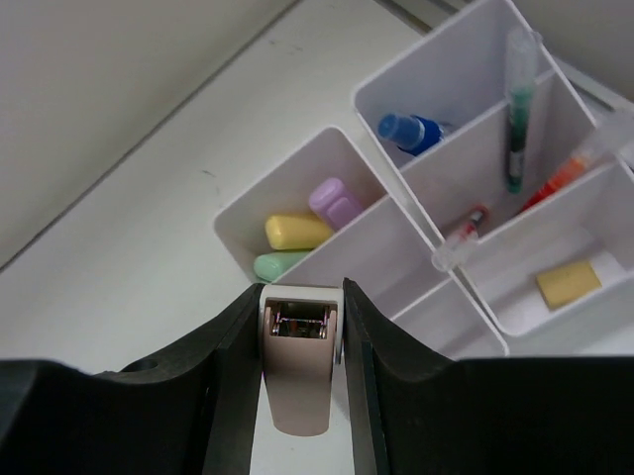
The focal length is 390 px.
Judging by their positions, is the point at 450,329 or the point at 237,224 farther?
the point at 450,329

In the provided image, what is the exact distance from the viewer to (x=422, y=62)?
21.6 cm

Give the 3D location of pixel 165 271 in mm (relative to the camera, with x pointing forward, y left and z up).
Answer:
(415, 163, -33)

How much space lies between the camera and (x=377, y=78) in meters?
0.214

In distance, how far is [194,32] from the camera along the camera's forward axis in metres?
0.462

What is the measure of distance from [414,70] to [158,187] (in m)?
0.350

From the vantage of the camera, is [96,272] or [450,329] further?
[96,272]

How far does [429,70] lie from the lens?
221 mm

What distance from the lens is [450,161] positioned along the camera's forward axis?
0.224 m

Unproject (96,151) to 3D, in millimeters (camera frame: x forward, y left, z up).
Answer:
(512, 294, 117)

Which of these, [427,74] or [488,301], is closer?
[427,74]

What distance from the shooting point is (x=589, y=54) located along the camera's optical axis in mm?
322

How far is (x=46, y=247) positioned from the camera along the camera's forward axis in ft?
1.703

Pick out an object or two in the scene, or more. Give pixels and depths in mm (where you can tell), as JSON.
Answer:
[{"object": "yellow eraser", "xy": [567, 282], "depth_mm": 248}, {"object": "small beige stapler", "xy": [299, 376]}, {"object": "blue-capped bottle", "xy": [411, 132], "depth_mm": 217}]

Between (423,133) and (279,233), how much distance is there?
103 millimetres

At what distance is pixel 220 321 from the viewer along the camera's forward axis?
4.11 inches

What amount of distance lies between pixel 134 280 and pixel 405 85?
0.354 metres

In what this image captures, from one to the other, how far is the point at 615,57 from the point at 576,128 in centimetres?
16.3
